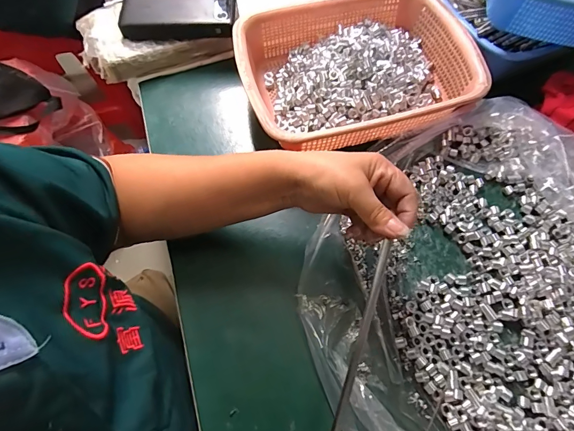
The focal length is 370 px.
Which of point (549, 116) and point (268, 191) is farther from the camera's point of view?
point (549, 116)

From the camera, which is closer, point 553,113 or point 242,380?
point 242,380

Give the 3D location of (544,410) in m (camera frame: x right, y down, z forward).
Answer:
(0.245, 0.185, 0.343)

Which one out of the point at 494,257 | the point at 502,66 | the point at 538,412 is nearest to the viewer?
the point at 538,412

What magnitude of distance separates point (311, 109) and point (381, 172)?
0.186 m

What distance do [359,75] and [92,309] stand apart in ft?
1.270

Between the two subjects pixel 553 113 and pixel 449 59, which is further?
pixel 449 59

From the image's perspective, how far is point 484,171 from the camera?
1.465 feet

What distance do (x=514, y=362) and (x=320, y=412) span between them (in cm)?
20.2

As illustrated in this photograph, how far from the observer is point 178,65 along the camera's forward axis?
1.717 ft

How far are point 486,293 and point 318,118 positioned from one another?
28.7cm

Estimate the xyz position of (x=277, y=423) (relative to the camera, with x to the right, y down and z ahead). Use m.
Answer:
(-0.008, 0.198, 0.359)

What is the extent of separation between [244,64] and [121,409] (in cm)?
36.3

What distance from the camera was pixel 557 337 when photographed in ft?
1.197

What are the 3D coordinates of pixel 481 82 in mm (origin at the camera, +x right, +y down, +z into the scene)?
(235, -160, 421)

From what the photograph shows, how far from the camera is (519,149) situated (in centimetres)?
44.1

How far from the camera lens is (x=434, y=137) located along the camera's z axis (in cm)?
46.2

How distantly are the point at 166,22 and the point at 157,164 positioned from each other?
24.7 cm

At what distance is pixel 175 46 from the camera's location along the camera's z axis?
19.77 inches

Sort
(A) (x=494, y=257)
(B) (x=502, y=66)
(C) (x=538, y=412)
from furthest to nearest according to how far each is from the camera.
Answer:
(B) (x=502, y=66) → (A) (x=494, y=257) → (C) (x=538, y=412)

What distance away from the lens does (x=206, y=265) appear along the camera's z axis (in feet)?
1.385

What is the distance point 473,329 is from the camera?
14.83 inches

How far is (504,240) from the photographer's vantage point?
0.412 m
